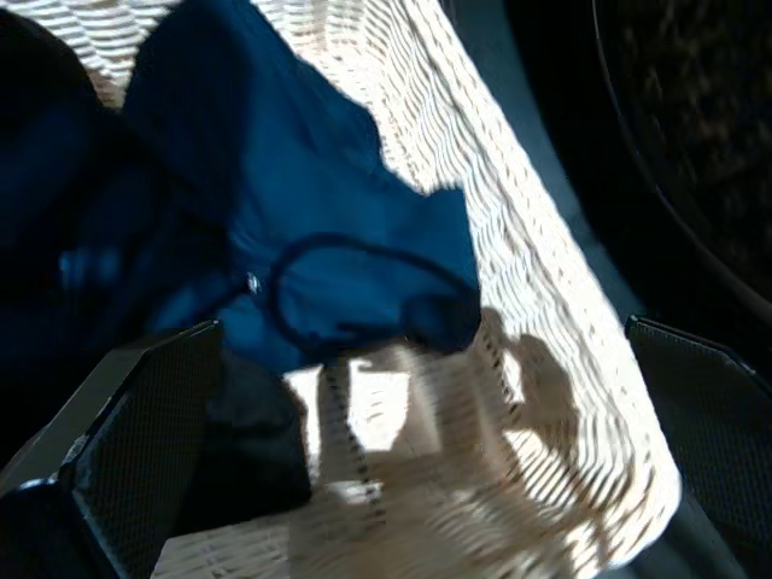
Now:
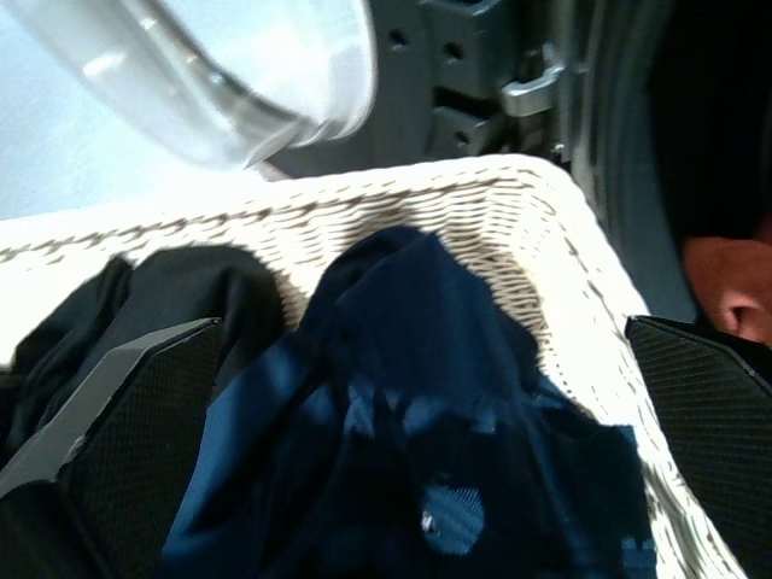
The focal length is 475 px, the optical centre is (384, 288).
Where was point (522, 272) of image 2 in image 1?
[369, 69]
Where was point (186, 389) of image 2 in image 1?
on the gripper
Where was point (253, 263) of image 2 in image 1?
[56, 49]
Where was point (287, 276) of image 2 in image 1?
[110, 80]
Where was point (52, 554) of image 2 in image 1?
on the gripper
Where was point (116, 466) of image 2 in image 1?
on the gripper
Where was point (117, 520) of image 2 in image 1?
on the gripper
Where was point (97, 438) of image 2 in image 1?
on the gripper
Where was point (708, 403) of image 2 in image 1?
on the gripper
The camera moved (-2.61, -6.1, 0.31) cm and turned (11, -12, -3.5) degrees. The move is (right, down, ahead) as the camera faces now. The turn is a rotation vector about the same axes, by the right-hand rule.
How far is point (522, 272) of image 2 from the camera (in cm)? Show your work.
Match in image 1: (369, 69)
Lens distortion: small
Corrected for the turn = (369, 69) rotated by (-11, 12, 3.5) degrees = (477, 172)
Disparity in y = 172 - 272 = -100 px
Pixels from centre = 172 - 288 = -116 px
Depth = (focal length * move down - pixels from centre * move ahead) / disparity = (475 * (-6.1) - (-116) * 0.31) / (-100) = (-2897.5 - (-35.96)) / (-100) = -2861.54 / (-100) = 28.6 cm
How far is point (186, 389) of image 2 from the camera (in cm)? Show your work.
Match in image 1: it moves with the camera, so can't triangulate
Estimated depth ~ 8.5 cm
